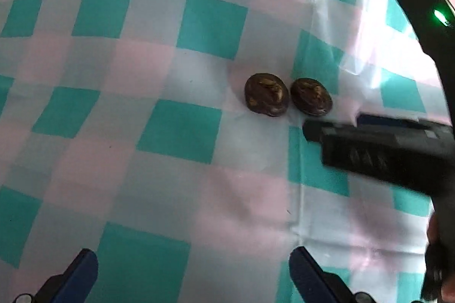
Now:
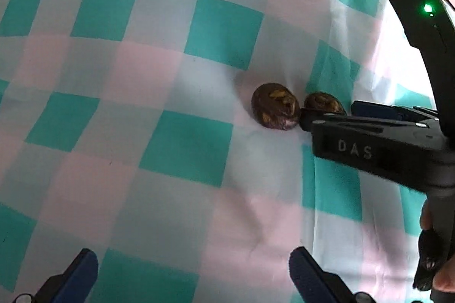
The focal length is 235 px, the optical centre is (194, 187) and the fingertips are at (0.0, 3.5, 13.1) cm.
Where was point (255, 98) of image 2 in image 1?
[246, 87]
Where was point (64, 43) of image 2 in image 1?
[66, 41]
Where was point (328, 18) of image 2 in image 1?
[310, 9]
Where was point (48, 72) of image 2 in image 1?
[51, 68]
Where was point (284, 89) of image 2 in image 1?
[275, 78]
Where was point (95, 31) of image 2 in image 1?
[95, 29]
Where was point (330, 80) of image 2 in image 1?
[313, 66]
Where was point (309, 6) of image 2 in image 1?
out of view
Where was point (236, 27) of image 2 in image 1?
[223, 21]
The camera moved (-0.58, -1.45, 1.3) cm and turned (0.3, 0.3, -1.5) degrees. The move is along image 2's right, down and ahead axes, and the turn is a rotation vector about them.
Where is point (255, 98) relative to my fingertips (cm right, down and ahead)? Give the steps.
Same point in image 1: (246, 87)
Lens distortion: too large to triangulate
Depth ≈ 17.0 cm
Right of the camera ≈ 4.7 cm
Down from the camera ≈ -6.9 cm
From the fingertips = (right, down, depth) - fingertips = (4.7, -6.9, 17.0) - (0.0, 3.5, 13.1) = (4.7, -10.4, 3.9) cm
Would closing now pinch that exact spot? no
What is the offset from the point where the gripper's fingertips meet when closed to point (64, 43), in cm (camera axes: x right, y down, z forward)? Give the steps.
Same point in image 1: (66, 41)
Lens distortion: too large to triangulate
Depth ≈ 16.5 cm
Right of the camera ≈ -12.2 cm
Down from the camera ≈ -13.5 cm
From the fingertips = (right, down, depth) - fingertips = (-12.2, -13.5, 16.5) - (0.0, 3.5, 13.1) = (-12.2, -17.0, 3.4) cm
Would closing now pinch that exact spot? no
